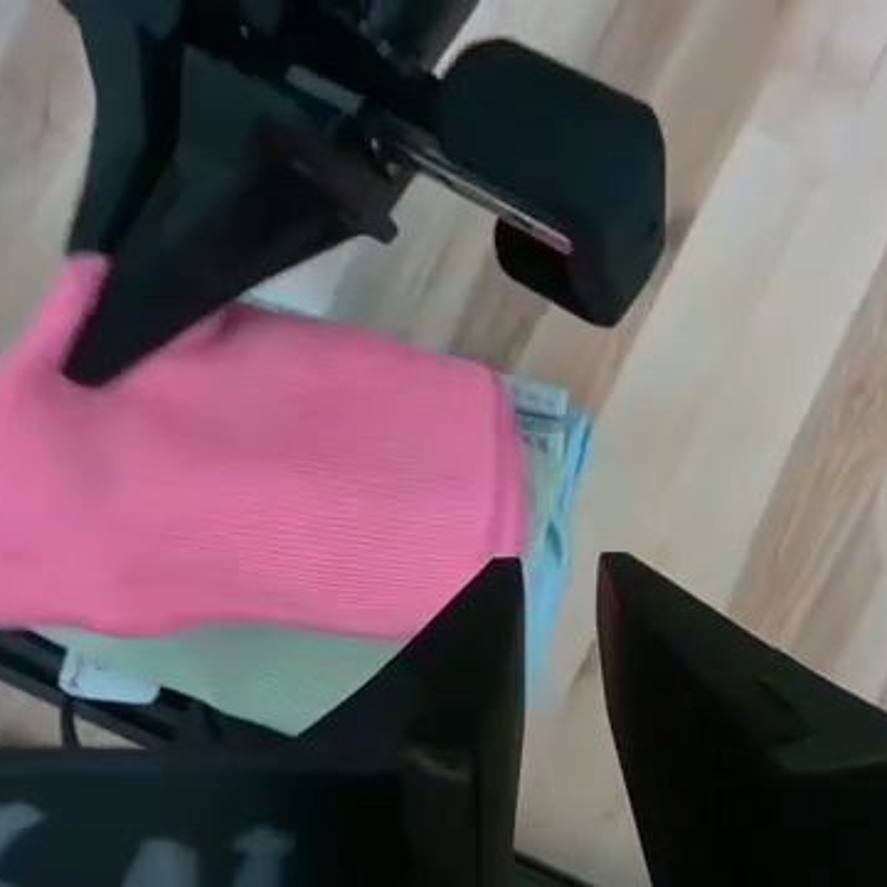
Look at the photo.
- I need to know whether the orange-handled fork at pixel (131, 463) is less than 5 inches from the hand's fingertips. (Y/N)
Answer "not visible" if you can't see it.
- not visible
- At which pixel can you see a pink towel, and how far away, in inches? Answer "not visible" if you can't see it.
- (230, 481), 7.4 inches
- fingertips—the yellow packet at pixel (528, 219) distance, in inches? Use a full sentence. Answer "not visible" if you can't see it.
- not visible
